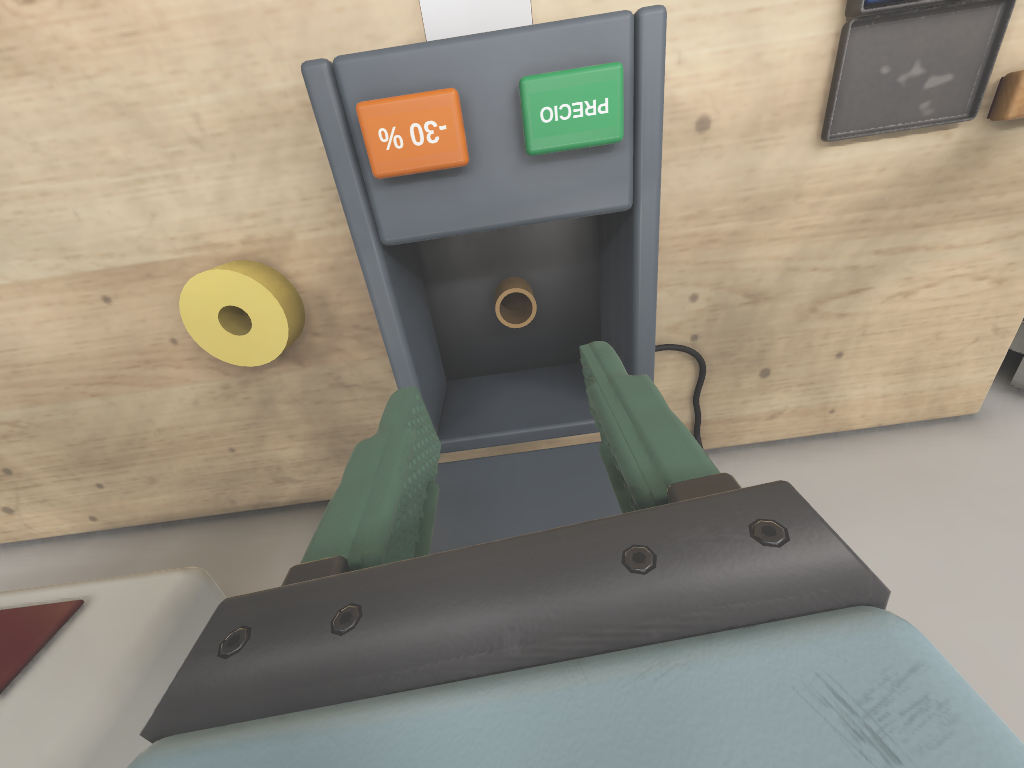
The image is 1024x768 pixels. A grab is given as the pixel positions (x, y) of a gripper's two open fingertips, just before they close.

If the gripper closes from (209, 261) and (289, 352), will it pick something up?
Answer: Yes

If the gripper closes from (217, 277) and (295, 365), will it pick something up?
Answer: No

